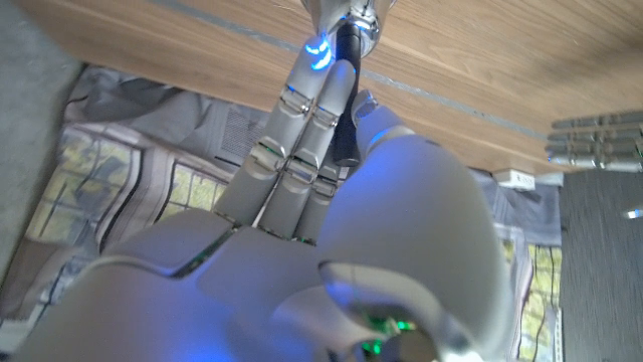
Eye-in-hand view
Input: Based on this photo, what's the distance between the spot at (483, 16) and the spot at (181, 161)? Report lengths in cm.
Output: 60.4 centimetres
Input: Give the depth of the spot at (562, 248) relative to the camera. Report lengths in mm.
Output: 888 millimetres
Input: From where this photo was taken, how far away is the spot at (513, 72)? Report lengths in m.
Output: 0.395 metres
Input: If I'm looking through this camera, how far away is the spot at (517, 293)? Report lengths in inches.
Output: 32.7 inches
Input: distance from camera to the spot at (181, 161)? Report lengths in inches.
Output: 20.0 inches
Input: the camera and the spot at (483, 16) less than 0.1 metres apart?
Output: no
